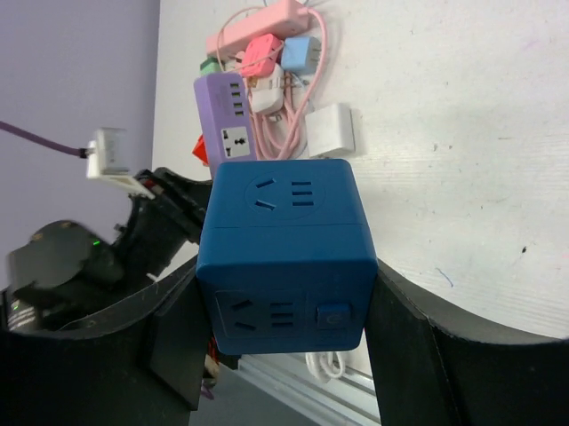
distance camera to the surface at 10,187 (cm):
63.4
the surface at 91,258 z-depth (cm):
26.6
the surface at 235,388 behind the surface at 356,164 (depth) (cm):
14.5
